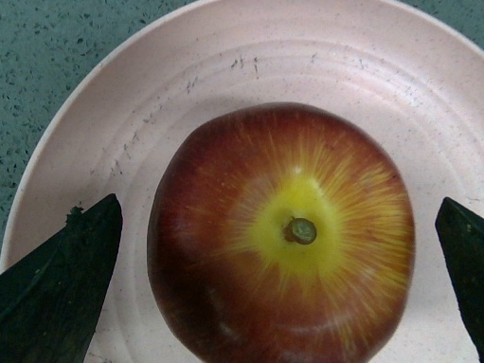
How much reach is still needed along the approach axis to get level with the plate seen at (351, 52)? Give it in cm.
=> 9.1 centimeters
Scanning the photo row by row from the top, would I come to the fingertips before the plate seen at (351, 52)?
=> no
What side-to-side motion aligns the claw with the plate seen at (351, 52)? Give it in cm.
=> 4.1 centimeters right
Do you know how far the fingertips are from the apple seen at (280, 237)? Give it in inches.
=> 0.6 inches
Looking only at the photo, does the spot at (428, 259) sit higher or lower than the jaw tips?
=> lower
